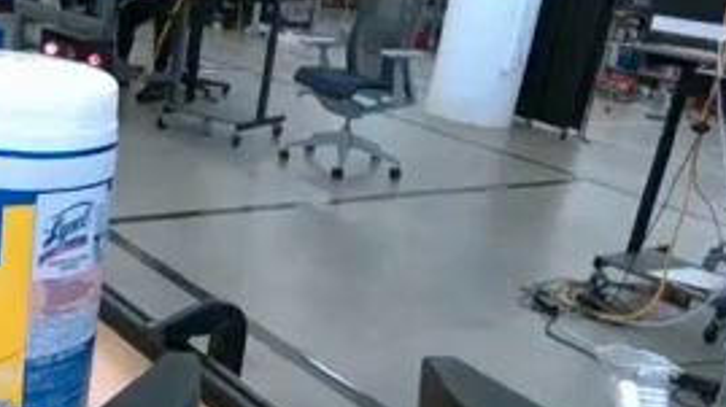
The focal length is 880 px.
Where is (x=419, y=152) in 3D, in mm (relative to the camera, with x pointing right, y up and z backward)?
(325, 313, -5578)

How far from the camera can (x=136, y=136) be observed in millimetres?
4709

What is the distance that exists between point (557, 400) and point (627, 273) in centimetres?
113.1

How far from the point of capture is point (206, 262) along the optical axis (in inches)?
124.09

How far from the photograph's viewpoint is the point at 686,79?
348.8 cm

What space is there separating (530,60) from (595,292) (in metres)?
3.069

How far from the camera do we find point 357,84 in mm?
4584

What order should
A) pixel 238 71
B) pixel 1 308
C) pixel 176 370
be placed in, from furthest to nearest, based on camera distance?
pixel 238 71, pixel 1 308, pixel 176 370

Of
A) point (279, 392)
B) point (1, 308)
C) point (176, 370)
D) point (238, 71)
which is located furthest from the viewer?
point (238, 71)

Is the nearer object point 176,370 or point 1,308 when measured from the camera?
point 176,370

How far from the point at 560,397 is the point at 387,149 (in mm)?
2881

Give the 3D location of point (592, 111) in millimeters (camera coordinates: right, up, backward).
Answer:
(1579, 640, -6538)

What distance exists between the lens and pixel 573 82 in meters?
6.252

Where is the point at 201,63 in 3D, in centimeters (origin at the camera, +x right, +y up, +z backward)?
(-102.9, 88.0, -546.1)

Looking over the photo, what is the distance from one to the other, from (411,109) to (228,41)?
62.81 inches

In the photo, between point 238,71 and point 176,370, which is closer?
point 176,370

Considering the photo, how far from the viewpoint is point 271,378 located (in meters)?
2.412

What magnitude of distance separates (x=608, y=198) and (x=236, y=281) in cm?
281.2

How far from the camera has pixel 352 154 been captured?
5.174 m

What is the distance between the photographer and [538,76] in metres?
6.323

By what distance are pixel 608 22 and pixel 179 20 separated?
2.870 metres

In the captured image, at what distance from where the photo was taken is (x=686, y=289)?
3.594 m
